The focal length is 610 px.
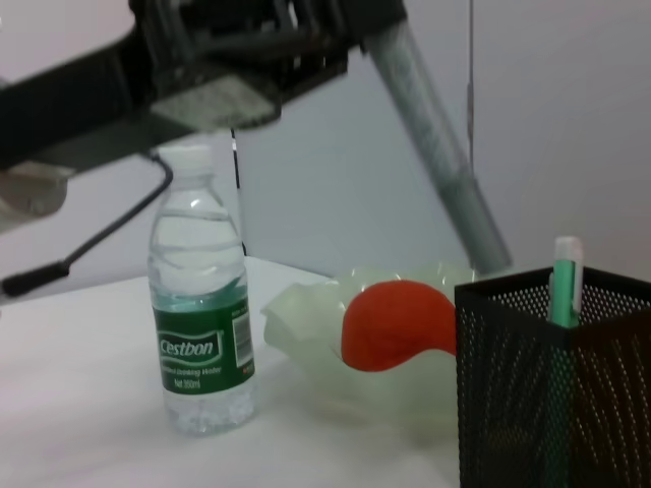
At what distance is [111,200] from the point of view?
77.3 cm

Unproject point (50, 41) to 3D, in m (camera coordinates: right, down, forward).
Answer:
(-0.319, -0.231, 0.704)

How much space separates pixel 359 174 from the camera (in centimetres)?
66.2

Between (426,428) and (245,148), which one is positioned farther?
(245,148)

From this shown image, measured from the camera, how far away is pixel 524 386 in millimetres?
252

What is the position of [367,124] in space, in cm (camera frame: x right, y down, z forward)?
(3.6, -12.5, 63.7)

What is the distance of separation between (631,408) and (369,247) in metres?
0.44

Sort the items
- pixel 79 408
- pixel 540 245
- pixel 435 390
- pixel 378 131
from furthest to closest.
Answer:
pixel 378 131 → pixel 540 245 → pixel 79 408 → pixel 435 390

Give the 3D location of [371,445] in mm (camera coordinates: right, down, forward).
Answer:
(23, 117, 362)

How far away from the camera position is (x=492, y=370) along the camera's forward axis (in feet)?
0.88

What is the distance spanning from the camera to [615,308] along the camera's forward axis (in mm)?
296

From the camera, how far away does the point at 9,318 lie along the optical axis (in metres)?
0.66

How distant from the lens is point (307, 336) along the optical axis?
452 mm

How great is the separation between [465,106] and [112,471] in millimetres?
394

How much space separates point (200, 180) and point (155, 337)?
25.7cm

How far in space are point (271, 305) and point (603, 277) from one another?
0.24 m

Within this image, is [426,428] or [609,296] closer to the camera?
[609,296]

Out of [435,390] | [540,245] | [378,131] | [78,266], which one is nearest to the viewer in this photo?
[435,390]

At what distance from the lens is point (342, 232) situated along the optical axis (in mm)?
704

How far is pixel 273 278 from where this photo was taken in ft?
2.47

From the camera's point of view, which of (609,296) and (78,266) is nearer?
(609,296)

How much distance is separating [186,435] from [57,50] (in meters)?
0.52
